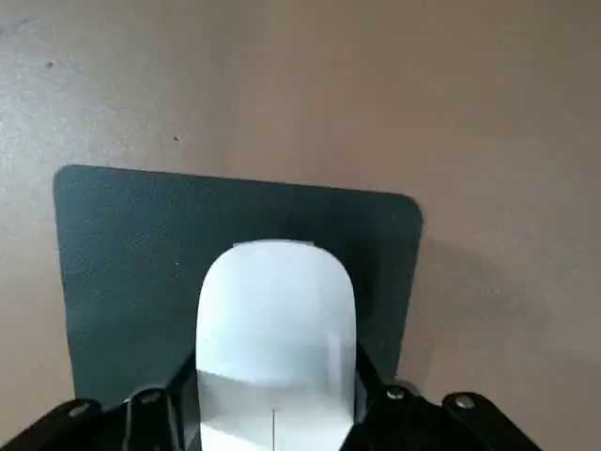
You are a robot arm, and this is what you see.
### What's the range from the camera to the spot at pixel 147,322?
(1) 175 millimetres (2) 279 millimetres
1

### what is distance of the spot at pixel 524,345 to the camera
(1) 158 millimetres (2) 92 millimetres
1

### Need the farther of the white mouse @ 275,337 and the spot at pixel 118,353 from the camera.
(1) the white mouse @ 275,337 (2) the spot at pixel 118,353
2

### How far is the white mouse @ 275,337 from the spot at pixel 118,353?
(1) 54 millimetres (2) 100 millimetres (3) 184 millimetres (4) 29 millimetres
2

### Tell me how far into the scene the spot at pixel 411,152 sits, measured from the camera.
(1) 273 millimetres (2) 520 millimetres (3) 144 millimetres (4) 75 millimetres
3

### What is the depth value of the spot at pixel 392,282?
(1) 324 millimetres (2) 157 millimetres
2

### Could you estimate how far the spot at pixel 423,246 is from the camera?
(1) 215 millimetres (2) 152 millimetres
2

